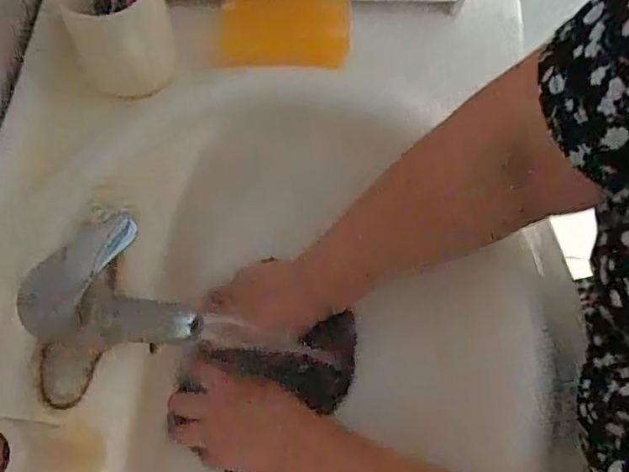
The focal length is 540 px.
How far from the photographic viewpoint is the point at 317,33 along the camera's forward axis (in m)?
0.478

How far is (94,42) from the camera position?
43.8 centimetres

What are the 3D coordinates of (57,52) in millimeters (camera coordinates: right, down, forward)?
(-209, -145, 426)

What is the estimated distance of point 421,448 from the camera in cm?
41.8

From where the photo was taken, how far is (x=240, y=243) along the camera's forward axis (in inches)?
20.29

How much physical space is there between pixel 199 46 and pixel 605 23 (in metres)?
0.308

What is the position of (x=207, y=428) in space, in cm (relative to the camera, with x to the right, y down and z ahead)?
(-9.5, 16.7, 44.3)

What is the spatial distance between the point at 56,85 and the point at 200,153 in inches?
5.05

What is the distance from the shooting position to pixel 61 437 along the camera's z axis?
374mm

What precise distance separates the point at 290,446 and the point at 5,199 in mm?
301

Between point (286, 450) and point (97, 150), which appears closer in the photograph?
point (286, 450)

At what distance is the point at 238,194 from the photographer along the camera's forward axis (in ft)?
1.655

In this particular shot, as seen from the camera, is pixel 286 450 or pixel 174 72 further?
pixel 174 72

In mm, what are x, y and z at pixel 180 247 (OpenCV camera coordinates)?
(-130, 13, 499)

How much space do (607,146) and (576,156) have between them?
0.049ft

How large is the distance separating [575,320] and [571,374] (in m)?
0.037

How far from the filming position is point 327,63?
1.608ft

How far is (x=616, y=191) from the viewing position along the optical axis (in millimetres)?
300

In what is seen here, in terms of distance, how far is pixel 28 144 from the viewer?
1.373ft

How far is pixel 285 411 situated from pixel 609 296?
0.816 feet
